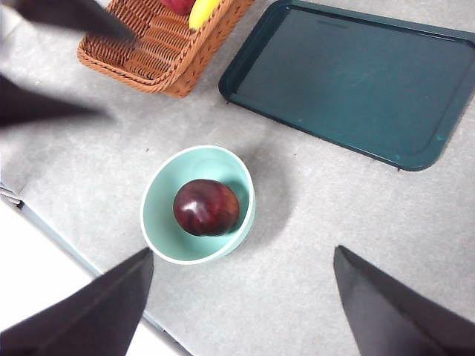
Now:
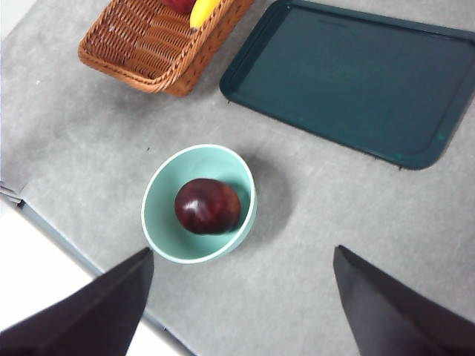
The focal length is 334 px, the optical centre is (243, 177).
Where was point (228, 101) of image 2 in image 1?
[227, 102]
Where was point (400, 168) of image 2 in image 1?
[399, 169]
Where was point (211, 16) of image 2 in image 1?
[211, 17]
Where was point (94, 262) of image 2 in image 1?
[93, 263]
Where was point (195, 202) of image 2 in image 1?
[194, 203]
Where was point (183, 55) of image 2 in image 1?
[182, 55]
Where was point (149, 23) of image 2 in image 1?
[148, 23]
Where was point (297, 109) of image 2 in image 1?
[296, 110]
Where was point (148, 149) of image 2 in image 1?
[147, 150]
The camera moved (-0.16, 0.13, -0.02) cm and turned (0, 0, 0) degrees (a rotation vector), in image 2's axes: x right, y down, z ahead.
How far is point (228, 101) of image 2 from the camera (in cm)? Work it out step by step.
Same point in image 1: (227, 102)
Lens distortion: small
Corrected for the turn = (227, 102) rotated by (0, 0, 0) degrees = (227, 102)
Parallax in x = 227 - 228 = -1 px, too small to triangulate
Estimated depth ~ 42.3 cm
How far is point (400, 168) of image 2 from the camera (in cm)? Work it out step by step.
Same point in image 1: (399, 169)
Lens distortion: small
Corrected for the turn = (399, 169) rotated by (0, 0, 0) degrees = (399, 169)
Parallax in x = 399 - 400 = -1 px, too small to triangulate
Estimated depth ~ 32.0 cm
